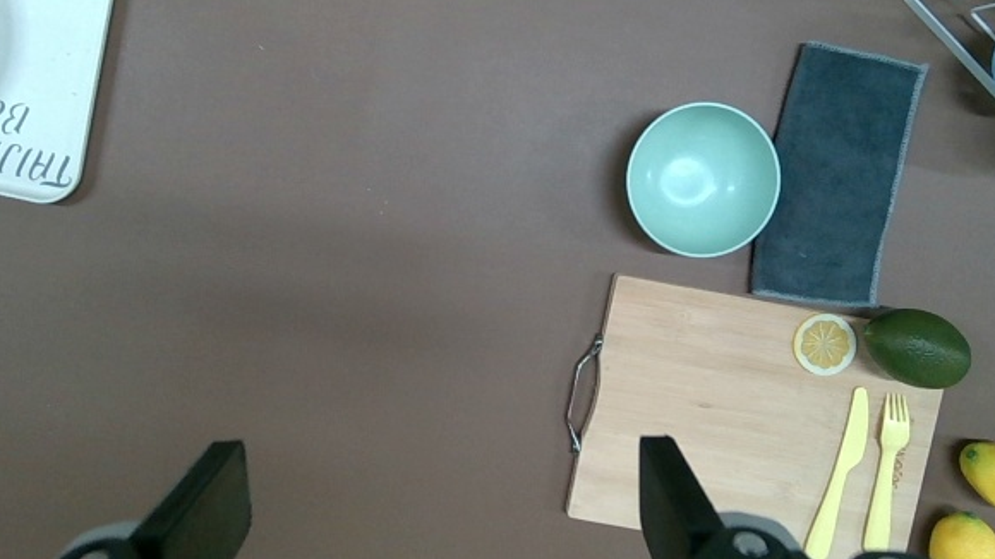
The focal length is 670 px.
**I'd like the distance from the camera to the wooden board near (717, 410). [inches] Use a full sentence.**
In camera coordinates, the wooden board near (717, 410) has a depth of 24.5 inches.

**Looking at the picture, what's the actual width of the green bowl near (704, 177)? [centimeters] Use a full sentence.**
The green bowl near (704, 177) has a width of 13.4 centimeters.

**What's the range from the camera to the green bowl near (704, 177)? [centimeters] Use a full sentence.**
Measured from the camera, the green bowl near (704, 177) is 60.7 centimeters away.

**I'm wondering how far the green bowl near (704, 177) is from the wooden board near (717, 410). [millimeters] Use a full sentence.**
The direct distance between the wooden board near (717, 410) and the green bowl near (704, 177) works out to 220 millimeters.

